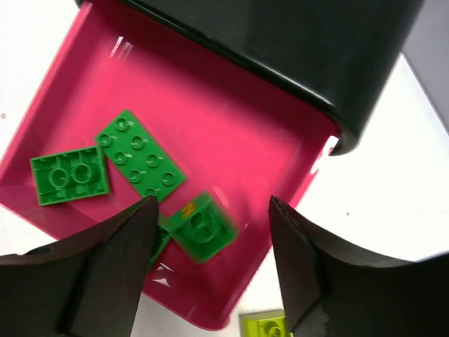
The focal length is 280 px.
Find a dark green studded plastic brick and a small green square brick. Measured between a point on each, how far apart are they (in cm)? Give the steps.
Dark green studded plastic brick: at (200, 227), depth: about 18.1 cm
Small green square brick: at (69, 175), depth: about 17.8 cm
Gap in the image plane: about 9.2 cm
Depth gap = 18.1 - 17.8 = 0.3 cm
Total distance = sqrt(gap in the image plane^2 + depth gap^2) = sqrt(9.2^2 + 0.3^2) = 9.2 cm
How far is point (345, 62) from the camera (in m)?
0.14
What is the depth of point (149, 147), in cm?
18.6
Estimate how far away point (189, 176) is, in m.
0.19
